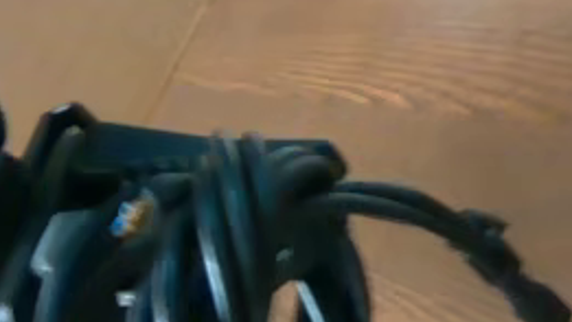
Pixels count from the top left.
Query: i need the depth for the point at (275,272)
Measure in cm. No need to be exact. Don't use digits.
Result: Seventeen centimetres.
Query: For this image, determine the depth of the point at (562,136). Measure in cm. No need to be exact. Don't use digits.
Result: Fifty-two centimetres.
Query: Camera distance of the point at (218,169)? Measure in cm. No need to be exact. Don't use digits.
Result: Eighteen centimetres.
Query: Which is closer to where the photo was taken from, the point at (130,209) or the point at (360,231)?
Result: The point at (130,209).
Query: Which of the point at (174,233) and the point at (428,40) is the camera farther from?
Result: The point at (428,40).
Query: Can you estimate how far the point at (218,169) is from the point at (428,40)? Measure in cm. No need to be exact. Don't use digits.
Result: Fifty-four centimetres.
